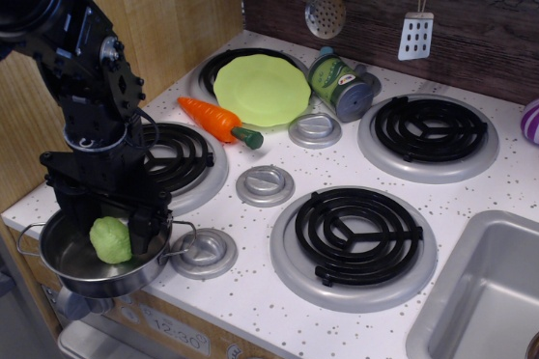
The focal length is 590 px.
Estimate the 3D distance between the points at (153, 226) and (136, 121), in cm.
7.9
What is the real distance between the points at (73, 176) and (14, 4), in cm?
18.4
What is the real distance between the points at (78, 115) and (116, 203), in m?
0.084
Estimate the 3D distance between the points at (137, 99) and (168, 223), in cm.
9.3
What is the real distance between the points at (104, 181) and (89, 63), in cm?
10.6
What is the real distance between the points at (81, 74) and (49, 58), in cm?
2.4
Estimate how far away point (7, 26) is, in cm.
25.6
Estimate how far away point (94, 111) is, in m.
0.361
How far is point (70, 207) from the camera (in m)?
0.439
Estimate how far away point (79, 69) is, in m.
0.320
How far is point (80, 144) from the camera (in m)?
0.377
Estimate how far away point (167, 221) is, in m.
0.431
